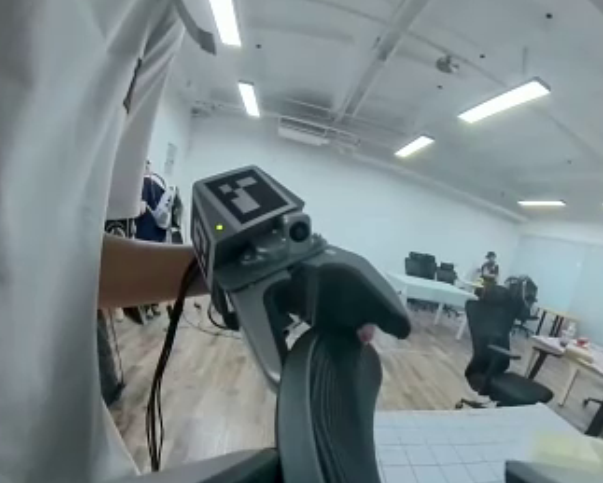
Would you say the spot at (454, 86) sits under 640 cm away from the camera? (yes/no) yes
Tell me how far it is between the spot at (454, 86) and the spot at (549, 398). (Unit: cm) My estimate is 391.6 cm.
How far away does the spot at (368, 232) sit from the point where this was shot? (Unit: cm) Roughly 548.2 cm from the viewpoint.
